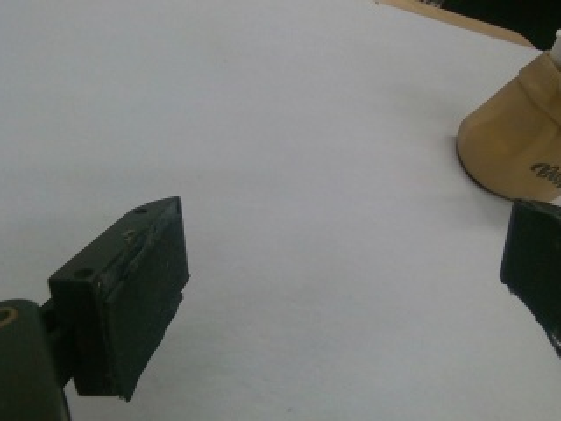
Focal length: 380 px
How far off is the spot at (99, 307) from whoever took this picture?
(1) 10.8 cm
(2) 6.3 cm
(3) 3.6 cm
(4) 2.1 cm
(2)

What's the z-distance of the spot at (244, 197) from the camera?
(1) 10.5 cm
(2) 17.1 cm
(2)

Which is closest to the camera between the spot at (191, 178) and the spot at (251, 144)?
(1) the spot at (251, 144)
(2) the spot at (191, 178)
(2)

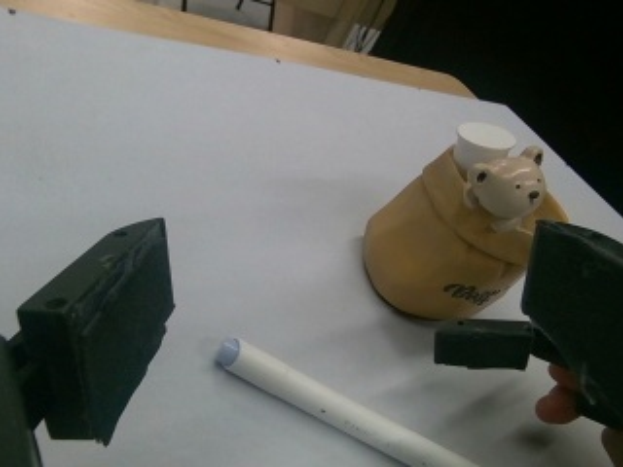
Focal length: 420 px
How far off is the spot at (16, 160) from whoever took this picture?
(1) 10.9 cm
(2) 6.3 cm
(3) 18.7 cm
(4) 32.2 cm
(3)

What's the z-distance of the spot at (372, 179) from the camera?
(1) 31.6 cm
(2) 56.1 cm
(1)

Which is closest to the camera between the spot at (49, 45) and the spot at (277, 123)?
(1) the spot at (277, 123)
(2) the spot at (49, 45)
(2)

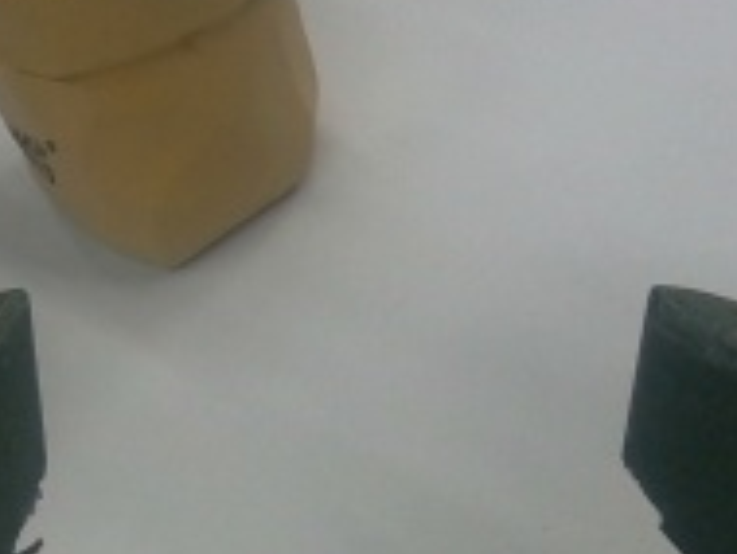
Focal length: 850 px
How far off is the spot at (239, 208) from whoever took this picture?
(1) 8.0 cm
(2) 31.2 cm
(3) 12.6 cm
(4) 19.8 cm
(4)

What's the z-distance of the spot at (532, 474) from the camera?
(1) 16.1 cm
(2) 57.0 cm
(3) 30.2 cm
(1)

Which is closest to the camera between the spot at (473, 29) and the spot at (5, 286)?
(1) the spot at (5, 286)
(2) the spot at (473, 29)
(1)

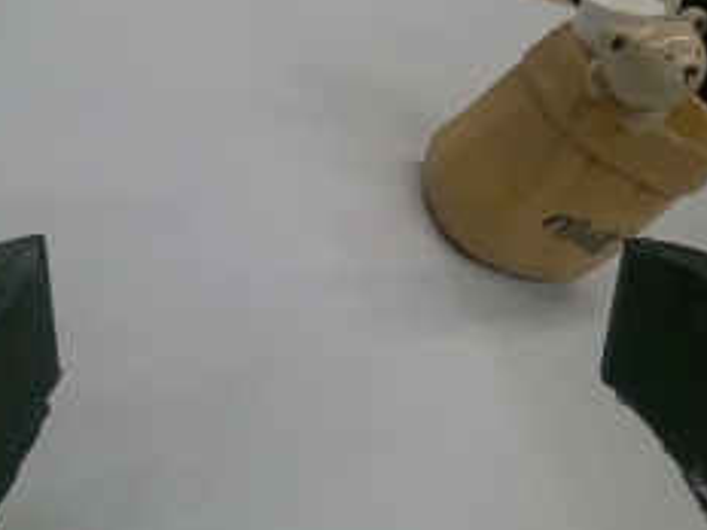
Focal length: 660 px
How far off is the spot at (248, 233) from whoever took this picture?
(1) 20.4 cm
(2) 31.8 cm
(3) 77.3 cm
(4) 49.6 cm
(1)

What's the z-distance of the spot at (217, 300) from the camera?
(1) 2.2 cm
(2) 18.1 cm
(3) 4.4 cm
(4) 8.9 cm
(2)

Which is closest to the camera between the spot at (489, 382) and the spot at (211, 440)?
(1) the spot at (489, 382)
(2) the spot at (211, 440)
(2)

